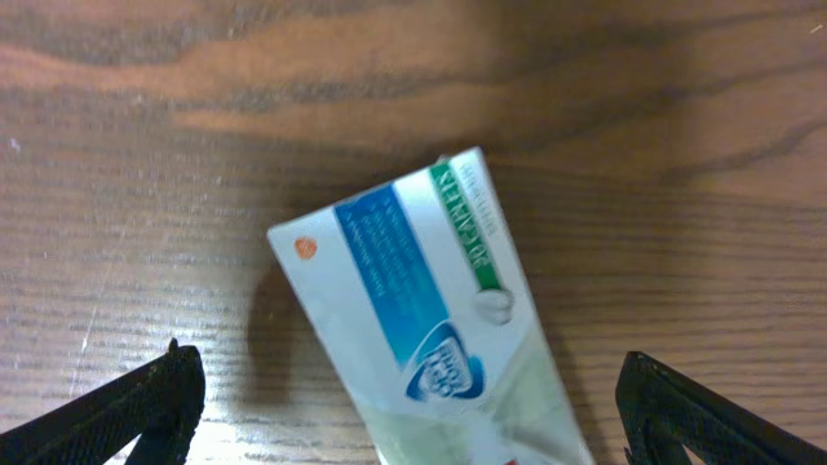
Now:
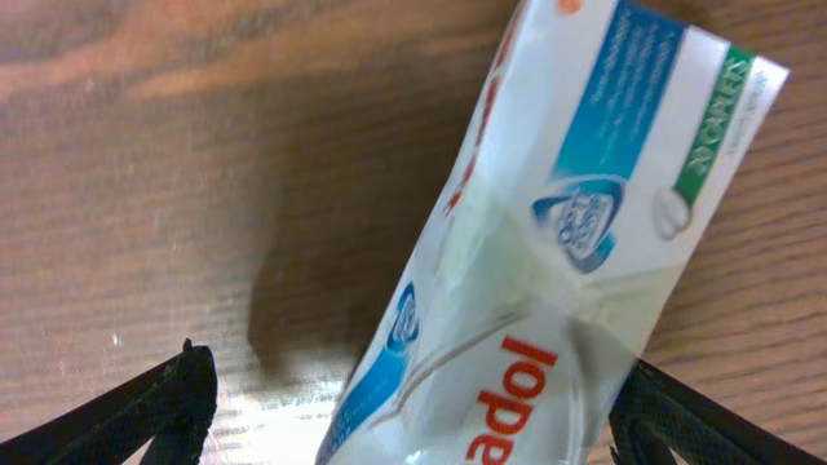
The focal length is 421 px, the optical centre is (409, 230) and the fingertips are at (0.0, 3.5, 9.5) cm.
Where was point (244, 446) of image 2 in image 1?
out of view
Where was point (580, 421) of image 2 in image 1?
out of view
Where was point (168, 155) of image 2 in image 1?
[195, 183]
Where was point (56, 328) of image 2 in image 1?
[23, 319]
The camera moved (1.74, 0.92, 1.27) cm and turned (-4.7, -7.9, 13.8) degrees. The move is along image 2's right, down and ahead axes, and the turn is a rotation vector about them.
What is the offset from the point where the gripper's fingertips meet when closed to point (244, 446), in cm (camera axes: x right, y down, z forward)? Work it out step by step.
In image 1: out of view, so can't triangulate
Depth by eye: about 11.5 cm
Right of the camera = (x - centre x) * depth / focal length = (244 - 409) * 11.5 / 421 = -4.5 cm
Down from the camera = (y - centre y) * depth / focal length = (446 - 230) * 11.5 / 421 = 5.9 cm
Offset = (right, down, depth) - fingertips = (-4.5, 5.9, 11.5) - (0.0, 3.5, 9.5) = (-4.5, 2.4, 2.0) cm
Would the fingertips close on that exact spot? no
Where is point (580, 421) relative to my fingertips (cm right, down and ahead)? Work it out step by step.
In image 1: out of view, so can't triangulate
Depth by eye: about 7.8 cm
Right of the camera = (x - centre x) * depth / focal length = (580 - 409) * 7.8 / 421 = 3.2 cm
Down from the camera = (y - centre y) * depth / focal length = (421 - 230) * 7.8 / 421 = 3.5 cm
Offset = (right, down, depth) - fingertips = (3.2, 3.5, 7.8) - (0.0, 3.5, 9.5) = (3.2, 0.0, -1.7) cm
Would the fingertips close on that exact spot? maybe
